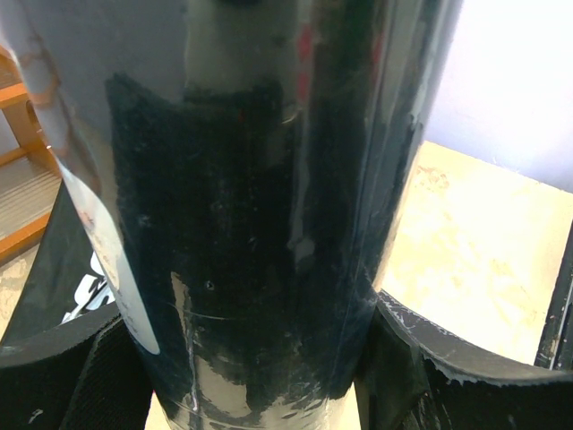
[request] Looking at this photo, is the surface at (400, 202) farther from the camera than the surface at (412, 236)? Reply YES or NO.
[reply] NO
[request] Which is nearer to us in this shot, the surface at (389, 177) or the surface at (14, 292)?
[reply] the surface at (389, 177)
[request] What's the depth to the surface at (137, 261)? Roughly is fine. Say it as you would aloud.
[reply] sixty-two millimetres
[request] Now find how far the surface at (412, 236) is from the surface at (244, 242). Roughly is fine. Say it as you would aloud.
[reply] four hundred sixty-four millimetres
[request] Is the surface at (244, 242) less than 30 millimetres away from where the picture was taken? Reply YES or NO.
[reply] NO
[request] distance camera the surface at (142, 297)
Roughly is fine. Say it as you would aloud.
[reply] sixty-nine millimetres
